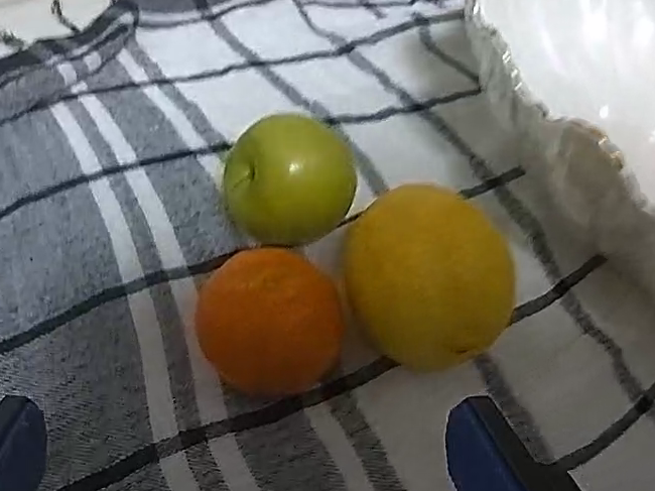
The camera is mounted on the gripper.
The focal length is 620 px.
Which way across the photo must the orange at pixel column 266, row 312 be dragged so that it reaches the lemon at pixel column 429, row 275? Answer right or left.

right

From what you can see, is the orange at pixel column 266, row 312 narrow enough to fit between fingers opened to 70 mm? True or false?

true

